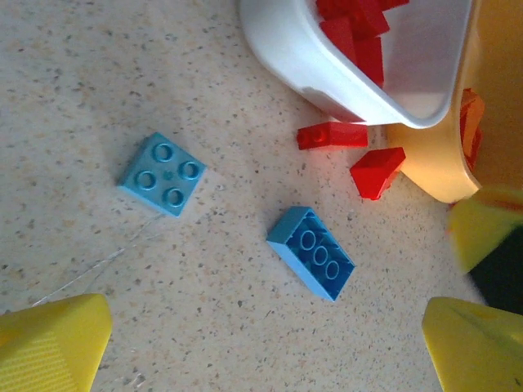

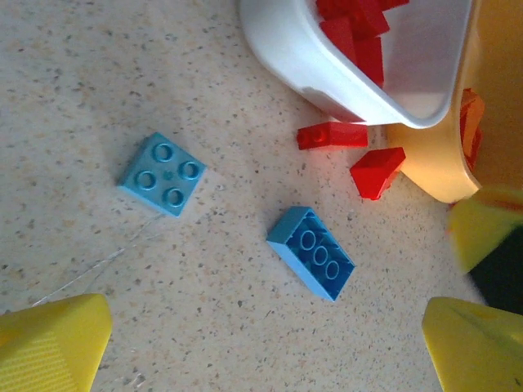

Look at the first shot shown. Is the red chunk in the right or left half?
Right.

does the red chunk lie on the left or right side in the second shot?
Right.

